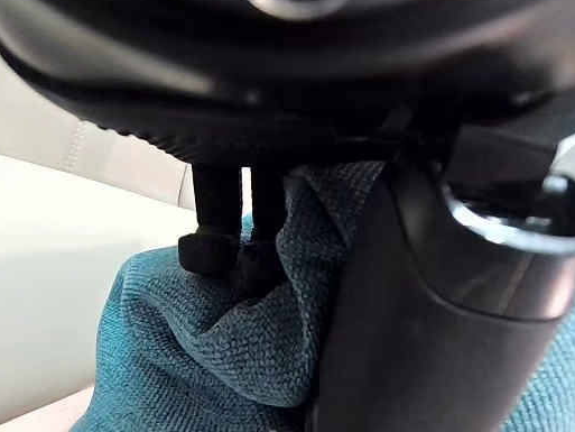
Input: Report the depth value at point (567, 299). I need it in m.
Output: approx. 0.043m
Input: From where the camera stands, is point (139, 348) or point (549, 402) closer?
Output: point (549, 402)
Input: i need the depth for point (471, 426)
I need it in m.
Output: approx. 0.049m
